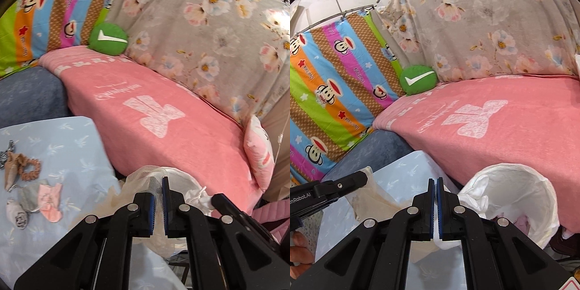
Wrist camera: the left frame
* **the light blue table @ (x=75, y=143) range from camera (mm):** 385
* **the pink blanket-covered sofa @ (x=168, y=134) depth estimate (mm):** 506
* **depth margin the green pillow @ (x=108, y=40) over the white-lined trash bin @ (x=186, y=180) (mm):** 430
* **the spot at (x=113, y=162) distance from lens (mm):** 577
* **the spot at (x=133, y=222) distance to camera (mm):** 71
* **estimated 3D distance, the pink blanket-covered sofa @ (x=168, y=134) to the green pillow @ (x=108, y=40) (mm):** 981
